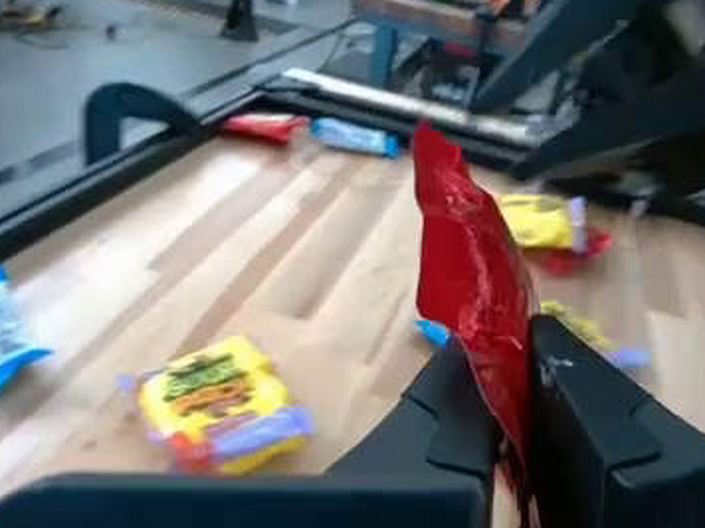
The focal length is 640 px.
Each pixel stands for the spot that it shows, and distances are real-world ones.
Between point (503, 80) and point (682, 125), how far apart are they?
0.044 meters

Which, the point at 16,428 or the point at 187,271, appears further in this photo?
the point at 187,271

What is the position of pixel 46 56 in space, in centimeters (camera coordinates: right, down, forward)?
(-156.5, -108.3, 353.7)

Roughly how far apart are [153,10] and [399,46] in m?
3.471

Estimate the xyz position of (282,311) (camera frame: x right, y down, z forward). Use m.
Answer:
(-0.042, 0.029, 0.411)

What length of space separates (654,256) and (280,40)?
4307mm

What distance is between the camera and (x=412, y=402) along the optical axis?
0.073 meters

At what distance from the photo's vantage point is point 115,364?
13.93 inches

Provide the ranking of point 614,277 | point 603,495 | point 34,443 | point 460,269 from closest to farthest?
1. point 603,495
2. point 460,269
3. point 34,443
4. point 614,277

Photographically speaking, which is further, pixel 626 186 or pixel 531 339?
pixel 626 186

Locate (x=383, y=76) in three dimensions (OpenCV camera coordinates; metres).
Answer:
(0.088, -0.519, 1.756)

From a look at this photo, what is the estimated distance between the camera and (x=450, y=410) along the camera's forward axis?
7.0 centimetres

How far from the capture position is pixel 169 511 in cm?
3.6

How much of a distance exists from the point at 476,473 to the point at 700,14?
152 mm

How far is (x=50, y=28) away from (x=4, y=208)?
403.6 cm

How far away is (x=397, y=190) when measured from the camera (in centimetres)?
58.8

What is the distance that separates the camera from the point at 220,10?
4917 millimetres

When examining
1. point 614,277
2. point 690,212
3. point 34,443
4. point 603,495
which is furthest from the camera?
point 690,212

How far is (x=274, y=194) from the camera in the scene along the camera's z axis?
0.549m

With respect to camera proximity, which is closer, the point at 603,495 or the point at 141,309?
the point at 603,495

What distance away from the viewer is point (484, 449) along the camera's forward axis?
0.203ft

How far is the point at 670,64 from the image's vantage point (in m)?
0.171

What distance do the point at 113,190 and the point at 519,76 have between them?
1.421 feet
